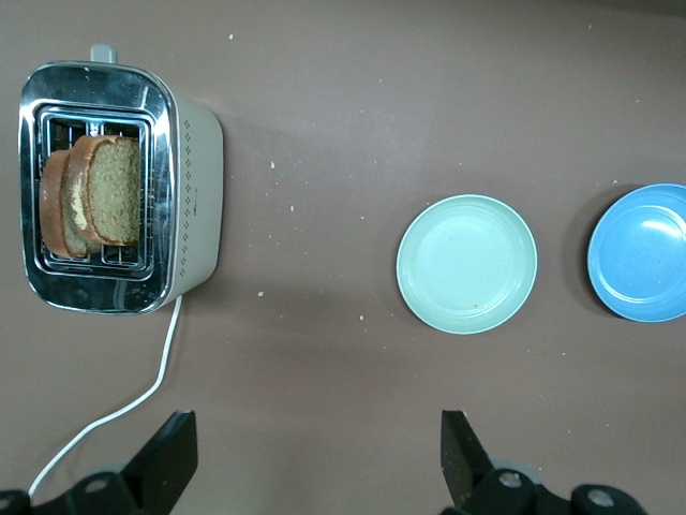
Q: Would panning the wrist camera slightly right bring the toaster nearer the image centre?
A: no
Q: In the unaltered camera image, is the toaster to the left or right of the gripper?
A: left
